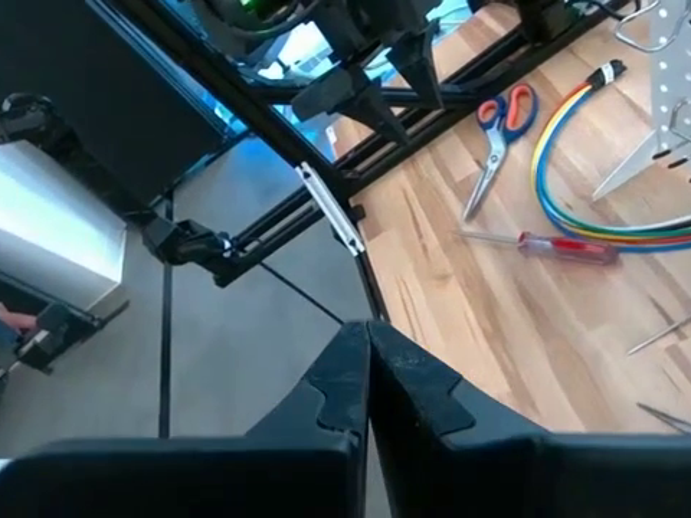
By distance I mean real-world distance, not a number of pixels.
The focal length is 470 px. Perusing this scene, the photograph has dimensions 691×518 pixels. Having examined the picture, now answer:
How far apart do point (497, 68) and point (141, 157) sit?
2.425m

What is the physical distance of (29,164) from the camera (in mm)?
2497

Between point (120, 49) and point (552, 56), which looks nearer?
point (552, 56)

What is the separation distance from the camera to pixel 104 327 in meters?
2.623

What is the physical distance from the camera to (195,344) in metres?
2.050

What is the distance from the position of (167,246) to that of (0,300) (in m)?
2.353

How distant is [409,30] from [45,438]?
291.2 cm

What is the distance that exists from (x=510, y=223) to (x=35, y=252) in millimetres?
2631

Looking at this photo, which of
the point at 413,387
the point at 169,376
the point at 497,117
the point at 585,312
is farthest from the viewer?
the point at 169,376

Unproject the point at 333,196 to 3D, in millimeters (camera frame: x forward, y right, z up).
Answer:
(678, -18, 91)

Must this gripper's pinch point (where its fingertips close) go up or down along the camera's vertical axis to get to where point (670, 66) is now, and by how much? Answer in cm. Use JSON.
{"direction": "up", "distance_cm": 17.5}

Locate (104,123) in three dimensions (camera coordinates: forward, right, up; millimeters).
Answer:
(2443, -1304, 737)

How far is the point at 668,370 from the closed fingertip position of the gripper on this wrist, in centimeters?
40.2

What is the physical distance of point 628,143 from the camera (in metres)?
0.511

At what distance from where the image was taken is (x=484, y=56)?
67.5 cm

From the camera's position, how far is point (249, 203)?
2.250 metres

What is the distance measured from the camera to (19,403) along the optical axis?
110.97 inches

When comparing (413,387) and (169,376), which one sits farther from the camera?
(169,376)

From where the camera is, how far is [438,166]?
2.154ft

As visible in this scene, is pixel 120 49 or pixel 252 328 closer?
pixel 252 328

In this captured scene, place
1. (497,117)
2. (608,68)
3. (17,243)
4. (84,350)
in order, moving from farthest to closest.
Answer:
1. (84,350)
2. (17,243)
3. (497,117)
4. (608,68)

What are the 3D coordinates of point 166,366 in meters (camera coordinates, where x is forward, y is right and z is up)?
(2.095, -0.825, -0.493)

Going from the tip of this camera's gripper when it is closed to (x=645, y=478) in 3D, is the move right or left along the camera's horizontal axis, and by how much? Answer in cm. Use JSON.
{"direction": "right", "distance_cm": 1.7}

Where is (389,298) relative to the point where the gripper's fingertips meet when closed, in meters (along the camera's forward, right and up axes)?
(0.493, 0.051, -0.032)

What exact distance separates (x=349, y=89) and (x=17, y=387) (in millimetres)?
3502

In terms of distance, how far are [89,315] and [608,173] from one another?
288.8cm

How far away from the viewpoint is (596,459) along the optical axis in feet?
0.116
